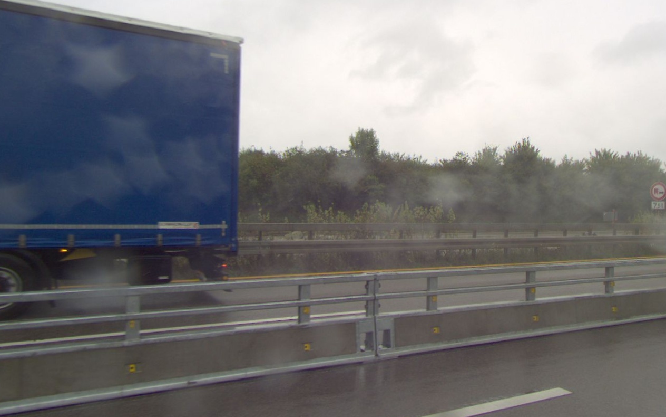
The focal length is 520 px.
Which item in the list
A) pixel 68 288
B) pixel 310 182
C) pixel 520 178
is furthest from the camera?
pixel 520 178

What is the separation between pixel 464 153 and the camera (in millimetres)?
48978

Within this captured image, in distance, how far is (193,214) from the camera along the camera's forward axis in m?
7.99

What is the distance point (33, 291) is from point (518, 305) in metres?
4.95

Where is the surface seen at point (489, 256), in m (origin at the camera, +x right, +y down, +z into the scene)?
(4.77, 1.40, 15.41)

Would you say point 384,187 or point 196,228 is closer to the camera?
point 196,228

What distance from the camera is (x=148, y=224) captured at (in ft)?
25.3

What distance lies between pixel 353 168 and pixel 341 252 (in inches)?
1134

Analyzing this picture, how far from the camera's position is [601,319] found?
22.0 feet

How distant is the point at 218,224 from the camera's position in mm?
8108

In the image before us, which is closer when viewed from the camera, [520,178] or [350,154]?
[350,154]

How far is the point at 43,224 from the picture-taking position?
23.5 ft

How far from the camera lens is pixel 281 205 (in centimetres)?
842

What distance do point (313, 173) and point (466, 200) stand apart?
3901 cm

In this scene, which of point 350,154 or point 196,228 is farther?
point 350,154

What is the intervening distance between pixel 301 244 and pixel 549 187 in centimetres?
4682

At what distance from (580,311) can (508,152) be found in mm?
46671

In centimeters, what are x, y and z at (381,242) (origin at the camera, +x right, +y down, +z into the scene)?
(130, 85, 1381)

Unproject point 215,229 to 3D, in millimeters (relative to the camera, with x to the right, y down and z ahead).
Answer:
(-1773, 306, 8096)

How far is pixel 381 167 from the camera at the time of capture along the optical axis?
1681 inches

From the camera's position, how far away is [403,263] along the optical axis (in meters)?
14.1

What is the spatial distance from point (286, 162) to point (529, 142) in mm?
46788

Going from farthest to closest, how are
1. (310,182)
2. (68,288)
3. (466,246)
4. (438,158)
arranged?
1. (438,158)
2. (466,246)
3. (310,182)
4. (68,288)
